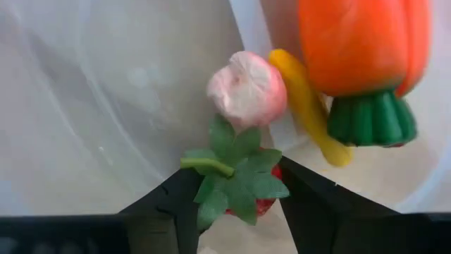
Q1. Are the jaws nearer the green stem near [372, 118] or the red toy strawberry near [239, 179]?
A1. The red toy strawberry

